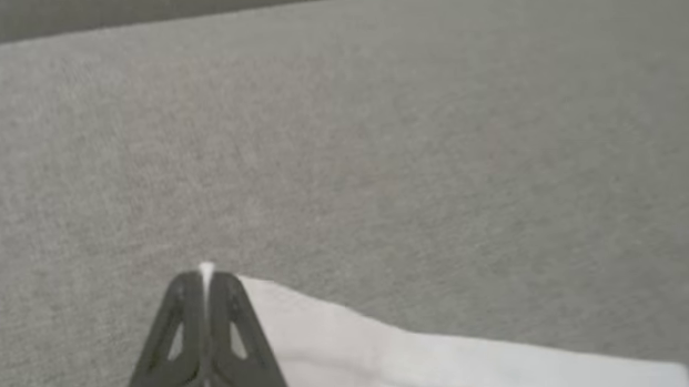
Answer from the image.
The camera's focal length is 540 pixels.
<question>Of the surface at column 640, row 235 and the surface at column 551, row 350, is the latter farther from the camera? Return JSON.</question>
<answer>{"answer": false}</answer>
<question>Looking at this photo, what's the depth of the surface at column 546, row 359, in centimeters? Return JSON.</question>
<answer>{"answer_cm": 15.3}</answer>
<question>Is the camera closer to the surface at column 115, row 135 than to the surface at column 66, row 314? Return JSON.</question>
<answer>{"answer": false}</answer>
<question>Find the distance between the surface at column 4, row 307 and the camera. I need it in centimeters. Return JSON.</question>
<answer>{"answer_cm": 11.7}</answer>
<question>What's the range from the camera to the surface at column 218, row 138, in centimeters? Return JSON.</question>
<answer>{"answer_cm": 16.0}</answer>
<question>Not the pixel distance, the real one: how far is the surface at column 551, row 350 from the surface at column 640, row 235, in centimeters? Return JSON.</question>
<answer>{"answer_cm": 5.3}</answer>
<question>How far would I have to move to get from the surface at column 546, row 359 to the surface at column 218, row 138 in a straight line, in centimeters? Return JSON.</question>
<answer>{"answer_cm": 10.7}</answer>
